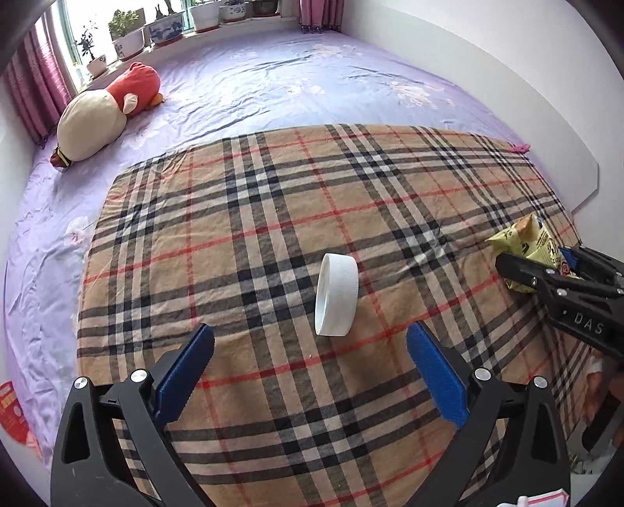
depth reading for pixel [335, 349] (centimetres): 11.9
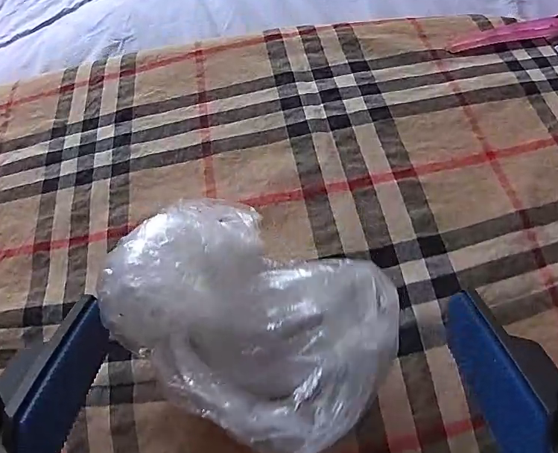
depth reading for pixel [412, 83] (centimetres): 17.5
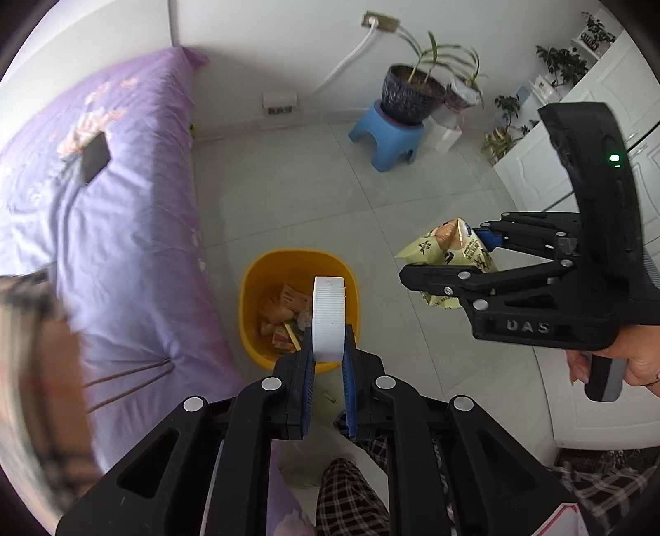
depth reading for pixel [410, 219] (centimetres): 100.6
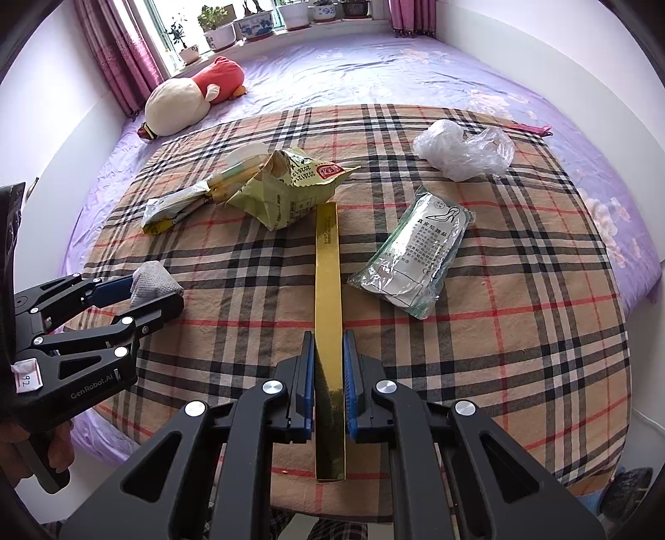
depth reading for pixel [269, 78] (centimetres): 93.9
